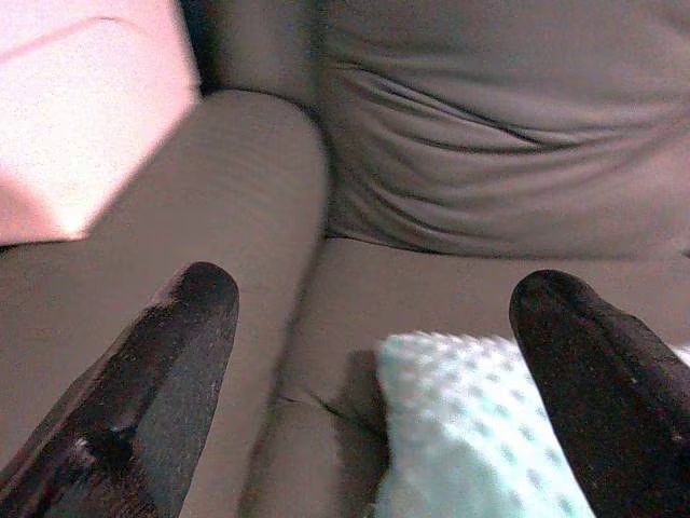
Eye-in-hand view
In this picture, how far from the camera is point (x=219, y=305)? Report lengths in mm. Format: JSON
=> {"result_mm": 89}
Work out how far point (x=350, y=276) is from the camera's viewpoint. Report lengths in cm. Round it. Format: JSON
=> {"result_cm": 52}
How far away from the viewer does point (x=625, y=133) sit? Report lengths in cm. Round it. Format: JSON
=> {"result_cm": 49}
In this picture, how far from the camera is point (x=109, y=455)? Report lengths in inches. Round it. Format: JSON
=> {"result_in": 2}
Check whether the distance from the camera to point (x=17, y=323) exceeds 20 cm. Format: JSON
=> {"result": true}
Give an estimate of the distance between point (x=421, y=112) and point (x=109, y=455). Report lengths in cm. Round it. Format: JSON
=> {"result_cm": 48}
